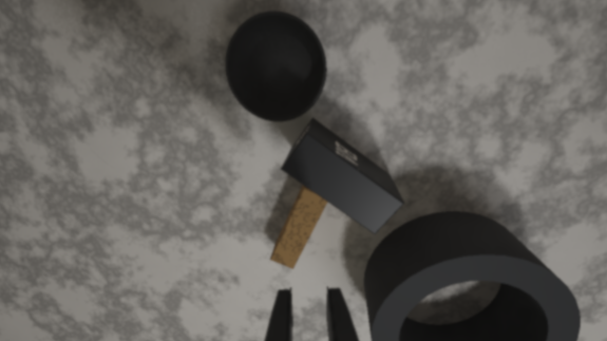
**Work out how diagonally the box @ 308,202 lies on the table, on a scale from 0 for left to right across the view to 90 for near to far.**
around 67°

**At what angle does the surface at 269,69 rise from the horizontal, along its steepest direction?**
around 0°

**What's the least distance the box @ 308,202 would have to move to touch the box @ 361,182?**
around 0.6 cm

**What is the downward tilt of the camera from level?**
around 71°

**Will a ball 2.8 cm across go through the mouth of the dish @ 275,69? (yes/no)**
yes

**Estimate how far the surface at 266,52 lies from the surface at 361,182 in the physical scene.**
around 8.5 cm

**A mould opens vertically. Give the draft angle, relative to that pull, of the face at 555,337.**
around 90°

